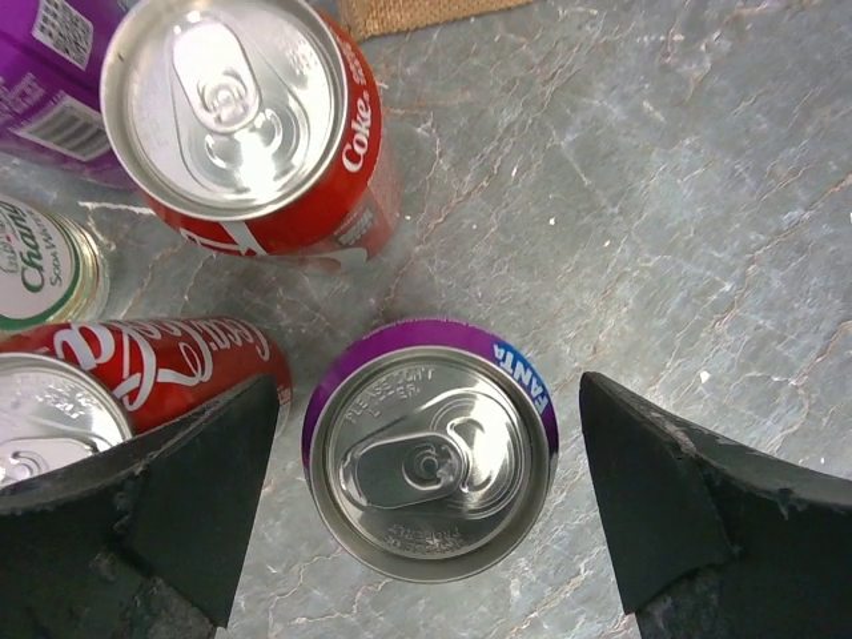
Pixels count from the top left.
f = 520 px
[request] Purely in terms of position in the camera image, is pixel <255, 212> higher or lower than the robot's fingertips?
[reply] Pixel <255, 212> is higher in the camera image.
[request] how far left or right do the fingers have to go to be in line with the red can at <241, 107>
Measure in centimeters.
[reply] Roughly 3.9 centimeters left.
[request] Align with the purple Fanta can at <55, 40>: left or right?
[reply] left
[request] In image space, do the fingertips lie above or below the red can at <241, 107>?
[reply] In the image, the fingertips are below the red can at <241, 107>.
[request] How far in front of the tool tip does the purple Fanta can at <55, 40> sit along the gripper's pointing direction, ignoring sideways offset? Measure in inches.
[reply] It's 2.4 inches.
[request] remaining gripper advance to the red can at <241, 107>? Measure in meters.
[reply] The red can at <241, 107>: 0.027 meters.
